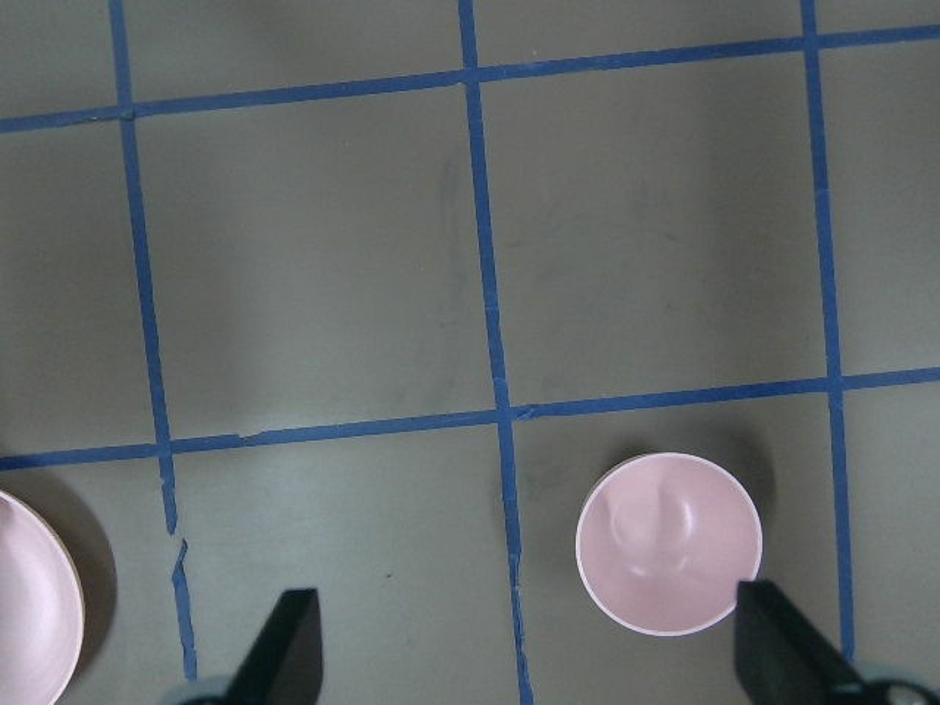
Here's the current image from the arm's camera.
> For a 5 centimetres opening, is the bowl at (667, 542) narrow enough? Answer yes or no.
No
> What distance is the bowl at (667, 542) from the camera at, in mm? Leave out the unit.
485
